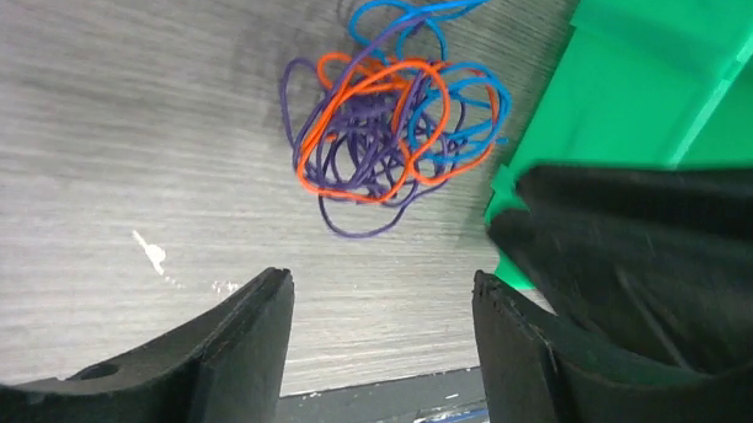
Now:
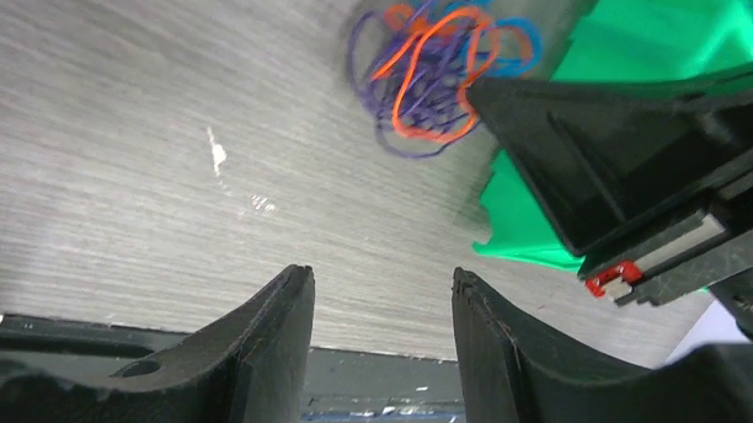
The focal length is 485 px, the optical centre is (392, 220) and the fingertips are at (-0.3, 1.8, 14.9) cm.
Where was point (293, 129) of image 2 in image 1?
[236, 207]
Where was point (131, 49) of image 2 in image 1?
[8, 181]
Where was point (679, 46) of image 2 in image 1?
[714, 39]
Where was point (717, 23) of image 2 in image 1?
out of view
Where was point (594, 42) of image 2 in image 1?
[602, 31]
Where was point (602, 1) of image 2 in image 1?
out of view
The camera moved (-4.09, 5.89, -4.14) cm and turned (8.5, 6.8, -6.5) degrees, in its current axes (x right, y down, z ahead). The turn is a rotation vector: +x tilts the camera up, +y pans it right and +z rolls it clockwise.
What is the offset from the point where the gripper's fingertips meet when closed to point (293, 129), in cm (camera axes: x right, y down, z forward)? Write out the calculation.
In image 1: (236, 207)
Lens distortion: small
Without the rotation = (236, 207) rotated by (-8.5, -6.8, 6.5) degrees = (167, 258)
Parallax in y = 258 - 129 = 129 px
Pixels from centre = 258 - 220 = 38 px
Depth = (focal length × move down - pixels from centre × move ahead) / parallax = (485 × 5.89 - 38 × (-4.14)) / 129 = (2856.65 - (-157.32)) / 129 = 3013.97 / 129 = 23.4 cm
Right of the camera = (x - centre x) × depth / focal length = (293 - 392) × 23.4 / 485 = -4.8 cm
Down from the camera = (y - centre y) × depth / focal length = (129 - 220) × 23.4 / 485 = -4.4 cm
From the fingertips = (right, down, depth) - fingertips = (-4.8, -4.4, 23.4) - (-0.3, 1.8, 14.9) = (-4.5, -6.2, 8.5) cm
Between the fingers? no
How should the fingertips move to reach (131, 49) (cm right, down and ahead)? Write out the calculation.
In image 1: (8, 181)
Lens distortion: small
Without the rotation = (8, 181) rotated by (-8.5, -6.8, 6.5) degrees = (-88, 202)
Parallax in x = -88 - 131 = -219 px
Pixels from centre = -88 - 392 = -480 px
Depth = (focal length × move right - pixels from centre × move ahead) / parallax = (485 × (-4.09) - (-480) × (-4.14)) / (-219) = (-1983.65 - 1987.2) / (-219) = -3970.85 / (-219) = 18.1 cm
Right of the camera ≈ -9.9 cm
Down from the camera ≈ -6.5 cm
From the fingertips = (right, down, depth) - fingertips = (-9.9, -6.5, 18.1) - (-0.3, 1.8, 14.9) = (-9.6, -8.3, 3.2) cm
Between the fingers? no
